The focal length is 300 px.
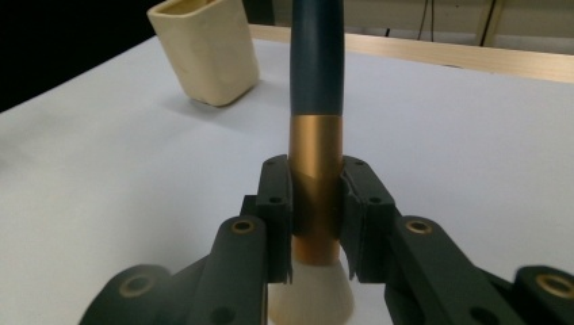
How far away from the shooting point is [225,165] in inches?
10.87

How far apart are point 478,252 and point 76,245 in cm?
29.4

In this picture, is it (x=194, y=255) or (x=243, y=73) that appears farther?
(x=243, y=73)

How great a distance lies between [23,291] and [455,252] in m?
0.29

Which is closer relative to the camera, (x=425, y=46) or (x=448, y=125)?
(x=448, y=125)

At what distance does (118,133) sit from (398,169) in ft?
1.04

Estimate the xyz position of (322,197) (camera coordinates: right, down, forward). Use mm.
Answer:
(10, 9, 79)

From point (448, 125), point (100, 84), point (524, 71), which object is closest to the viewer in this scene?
point (448, 125)

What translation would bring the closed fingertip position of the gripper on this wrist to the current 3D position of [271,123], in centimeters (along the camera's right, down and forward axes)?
(-2.5, -4.6, 19.7)

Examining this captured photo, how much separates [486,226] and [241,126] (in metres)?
0.23

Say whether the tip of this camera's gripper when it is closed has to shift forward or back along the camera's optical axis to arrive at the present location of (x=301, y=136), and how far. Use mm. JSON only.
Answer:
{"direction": "back", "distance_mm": 33}

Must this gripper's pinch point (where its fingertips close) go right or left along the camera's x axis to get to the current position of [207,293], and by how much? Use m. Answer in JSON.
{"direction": "left", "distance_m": 0.021}

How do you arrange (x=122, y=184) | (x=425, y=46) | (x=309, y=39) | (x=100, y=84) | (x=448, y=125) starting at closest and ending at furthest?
(x=309, y=39) → (x=448, y=125) → (x=122, y=184) → (x=425, y=46) → (x=100, y=84)

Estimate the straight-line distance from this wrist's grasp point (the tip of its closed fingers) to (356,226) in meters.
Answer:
0.04

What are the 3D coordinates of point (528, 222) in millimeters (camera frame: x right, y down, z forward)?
(153, 38, 184)

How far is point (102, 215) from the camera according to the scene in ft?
0.85

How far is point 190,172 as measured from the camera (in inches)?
10.93

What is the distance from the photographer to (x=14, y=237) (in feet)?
0.84

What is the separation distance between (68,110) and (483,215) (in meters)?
0.52

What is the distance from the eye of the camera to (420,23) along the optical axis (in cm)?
129.4

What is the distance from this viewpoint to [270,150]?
279 mm

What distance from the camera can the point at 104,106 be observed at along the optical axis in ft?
1.35

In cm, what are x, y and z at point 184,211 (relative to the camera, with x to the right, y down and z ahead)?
(-8.4, 4.1, 24.4)

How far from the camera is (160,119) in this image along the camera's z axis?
0.36 m

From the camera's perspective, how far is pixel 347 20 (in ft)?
4.84

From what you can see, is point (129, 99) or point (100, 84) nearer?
point (129, 99)
